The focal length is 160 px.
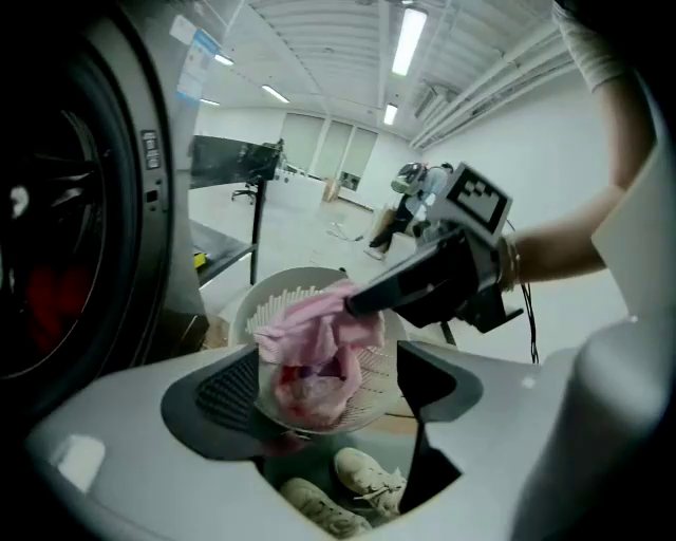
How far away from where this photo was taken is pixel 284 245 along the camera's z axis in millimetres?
1669

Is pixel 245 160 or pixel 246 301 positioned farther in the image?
pixel 245 160

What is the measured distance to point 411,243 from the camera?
180.7 cm

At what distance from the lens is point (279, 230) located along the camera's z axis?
6.313 feet

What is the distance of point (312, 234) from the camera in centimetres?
214.5

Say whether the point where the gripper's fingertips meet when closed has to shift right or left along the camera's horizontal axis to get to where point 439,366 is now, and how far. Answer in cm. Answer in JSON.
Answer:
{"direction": "right", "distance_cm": 3.9}

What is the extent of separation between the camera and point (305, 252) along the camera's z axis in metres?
1.698

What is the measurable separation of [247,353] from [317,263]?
1509 millimetres

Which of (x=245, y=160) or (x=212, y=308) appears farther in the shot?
(x=212, y=308)

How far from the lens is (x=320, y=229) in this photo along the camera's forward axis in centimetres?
235.5

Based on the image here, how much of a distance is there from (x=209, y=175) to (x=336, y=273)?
1.574ft

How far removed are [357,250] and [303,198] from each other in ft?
5.202

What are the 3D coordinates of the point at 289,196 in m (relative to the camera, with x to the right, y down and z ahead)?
(-0.877, -1.387, 2.795)

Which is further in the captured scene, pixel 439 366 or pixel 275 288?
pixel 275 288

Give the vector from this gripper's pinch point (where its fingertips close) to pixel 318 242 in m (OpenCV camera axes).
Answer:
(-0.235, -0.393, 1.883)

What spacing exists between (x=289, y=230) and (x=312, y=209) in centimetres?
118.0

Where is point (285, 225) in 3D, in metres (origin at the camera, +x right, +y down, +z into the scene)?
(-0.701, -0.605, 2.110)

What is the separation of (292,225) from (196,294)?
2.000 metres

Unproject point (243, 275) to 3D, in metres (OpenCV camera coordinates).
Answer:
(-0.705, 0.046, 1.110)

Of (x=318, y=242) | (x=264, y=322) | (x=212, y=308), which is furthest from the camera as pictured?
(x=318, y=242)

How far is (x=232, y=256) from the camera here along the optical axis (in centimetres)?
70.2

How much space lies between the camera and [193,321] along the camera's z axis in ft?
1.065

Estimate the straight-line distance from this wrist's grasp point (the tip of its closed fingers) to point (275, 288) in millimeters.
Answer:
290

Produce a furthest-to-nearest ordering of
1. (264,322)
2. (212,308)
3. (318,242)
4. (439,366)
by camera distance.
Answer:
1. (318,242)
2. (212,308)
3. (264,322)
4. (439,366)

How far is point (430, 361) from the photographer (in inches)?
2.49

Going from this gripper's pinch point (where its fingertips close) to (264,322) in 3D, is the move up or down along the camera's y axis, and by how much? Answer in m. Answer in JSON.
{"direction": "down", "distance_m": 0.080}

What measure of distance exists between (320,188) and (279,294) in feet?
9.525
